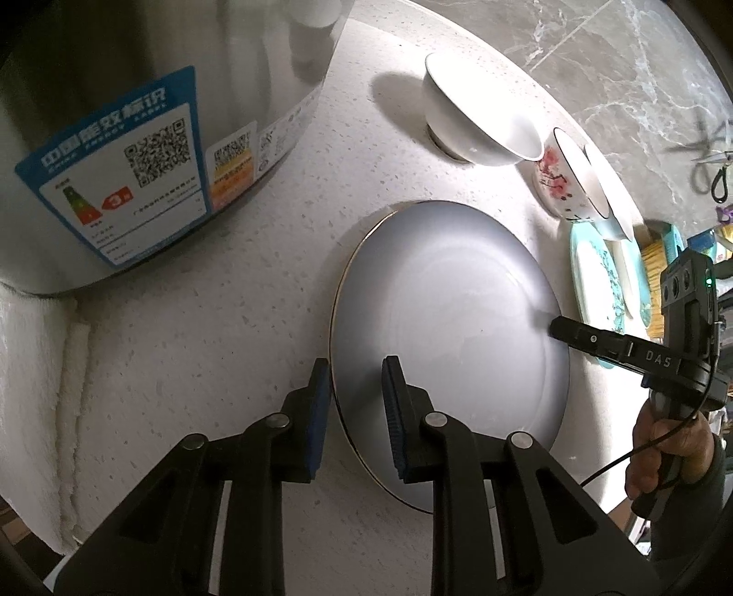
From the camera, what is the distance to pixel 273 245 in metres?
0.149

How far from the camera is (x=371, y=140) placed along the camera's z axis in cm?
19.3

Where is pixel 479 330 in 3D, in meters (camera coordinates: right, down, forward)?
(0.077, 0.022, 0.170)

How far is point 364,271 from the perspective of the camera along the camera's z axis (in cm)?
14.4

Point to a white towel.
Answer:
[37, 390]

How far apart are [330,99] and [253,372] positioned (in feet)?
0.686

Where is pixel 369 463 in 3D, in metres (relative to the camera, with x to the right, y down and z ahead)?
(0.005, 0.080, 0.118)

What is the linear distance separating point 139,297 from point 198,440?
0.311ft

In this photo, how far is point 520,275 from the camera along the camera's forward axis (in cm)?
19.7

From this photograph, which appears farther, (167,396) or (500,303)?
(500,303)

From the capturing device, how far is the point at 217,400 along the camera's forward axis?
0.118m

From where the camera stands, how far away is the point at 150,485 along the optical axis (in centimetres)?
4.3

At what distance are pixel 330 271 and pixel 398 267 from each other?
0.124 ft

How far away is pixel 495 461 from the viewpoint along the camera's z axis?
59mm

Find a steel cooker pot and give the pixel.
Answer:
[138, 138]

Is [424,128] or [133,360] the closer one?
[133,360]

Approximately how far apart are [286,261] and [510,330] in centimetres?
15.4

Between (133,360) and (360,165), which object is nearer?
(133,360)

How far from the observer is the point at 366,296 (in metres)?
0.141

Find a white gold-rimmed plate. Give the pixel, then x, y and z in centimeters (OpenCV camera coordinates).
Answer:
[449, 339], at (5.3, 2.6, 16.0)
